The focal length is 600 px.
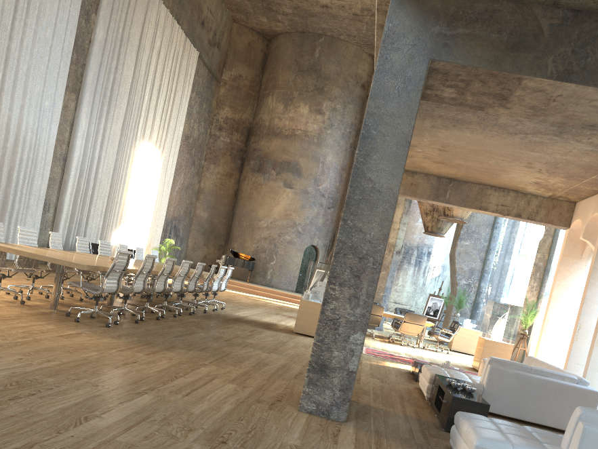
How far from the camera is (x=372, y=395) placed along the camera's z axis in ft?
22.5

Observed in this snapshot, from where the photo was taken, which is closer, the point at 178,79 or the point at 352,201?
the point at 352,201

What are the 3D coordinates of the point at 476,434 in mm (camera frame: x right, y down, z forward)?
(1315, 1535, 4246)

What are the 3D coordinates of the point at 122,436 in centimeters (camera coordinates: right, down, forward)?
(-110, 130, 352)

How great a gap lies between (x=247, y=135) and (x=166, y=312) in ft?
63.3

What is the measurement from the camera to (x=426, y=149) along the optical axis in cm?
1098

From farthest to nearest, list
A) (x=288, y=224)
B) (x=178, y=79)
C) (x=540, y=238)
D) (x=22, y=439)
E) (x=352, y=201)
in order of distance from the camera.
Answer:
(x=540, y=238), (x=288, y=224), (x=178, y=79), (x=352, y=201), (x=22, y=439)

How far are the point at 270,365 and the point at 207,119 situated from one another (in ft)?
69.2

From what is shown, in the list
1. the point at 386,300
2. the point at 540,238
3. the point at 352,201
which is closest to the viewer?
the point at 352,201

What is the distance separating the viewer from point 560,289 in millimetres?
12498

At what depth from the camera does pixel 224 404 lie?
4.88 meters

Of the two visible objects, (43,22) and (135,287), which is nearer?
(135,287)

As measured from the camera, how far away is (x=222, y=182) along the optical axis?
28.3m

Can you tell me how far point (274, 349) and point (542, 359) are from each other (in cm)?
653

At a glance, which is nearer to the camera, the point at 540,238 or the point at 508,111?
the point at 508,111

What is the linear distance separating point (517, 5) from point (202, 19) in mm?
20707

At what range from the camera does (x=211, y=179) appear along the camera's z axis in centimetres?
2798

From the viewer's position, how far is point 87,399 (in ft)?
13.6

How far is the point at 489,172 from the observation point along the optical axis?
11.7 m

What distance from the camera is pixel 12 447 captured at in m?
2.96

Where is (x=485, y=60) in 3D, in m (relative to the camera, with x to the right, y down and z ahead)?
(1.58, -1.37, 5.39)

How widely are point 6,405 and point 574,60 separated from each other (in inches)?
202

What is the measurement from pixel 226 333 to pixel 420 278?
58.2 ft
